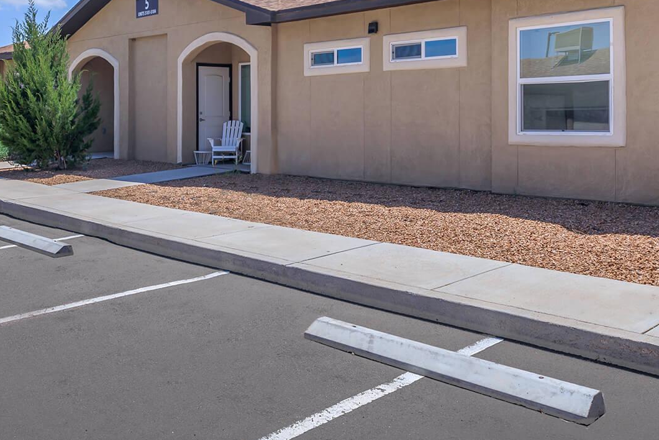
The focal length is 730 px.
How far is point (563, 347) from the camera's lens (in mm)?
5371

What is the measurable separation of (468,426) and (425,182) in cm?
876

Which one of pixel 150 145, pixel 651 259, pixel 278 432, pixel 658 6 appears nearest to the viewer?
pixel 278 432

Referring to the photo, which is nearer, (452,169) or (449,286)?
(449,286)

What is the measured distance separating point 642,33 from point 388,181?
495cm

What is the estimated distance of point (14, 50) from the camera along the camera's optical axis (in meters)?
16.6

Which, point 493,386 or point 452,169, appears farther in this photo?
point 452,169

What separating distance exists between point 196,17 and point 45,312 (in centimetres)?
1153

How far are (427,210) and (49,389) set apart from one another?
6752mm

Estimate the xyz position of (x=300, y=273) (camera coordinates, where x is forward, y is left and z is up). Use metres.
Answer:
(7.06, 0.28, -0.49)

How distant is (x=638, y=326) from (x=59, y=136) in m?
14.1

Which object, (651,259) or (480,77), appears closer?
(651,259)

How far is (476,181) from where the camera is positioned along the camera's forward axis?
12.0 m

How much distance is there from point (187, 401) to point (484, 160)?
8.42 meters

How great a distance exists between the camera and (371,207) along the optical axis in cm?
1079

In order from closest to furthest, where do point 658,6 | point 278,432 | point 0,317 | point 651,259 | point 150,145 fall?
point 278,432 < point 0,317 < point 651,259 < point 658,6 < point 150,145

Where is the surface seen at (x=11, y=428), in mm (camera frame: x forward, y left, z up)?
(4072, 1757, -1132)

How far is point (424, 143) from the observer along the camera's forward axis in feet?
41.5

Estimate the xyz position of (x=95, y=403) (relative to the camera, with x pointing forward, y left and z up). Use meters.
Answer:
(4.41, 1.40, -1.07)

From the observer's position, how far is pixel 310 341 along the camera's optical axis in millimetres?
5547

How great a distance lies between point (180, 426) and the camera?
413cm

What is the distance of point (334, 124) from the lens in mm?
13965

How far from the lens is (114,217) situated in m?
10.2
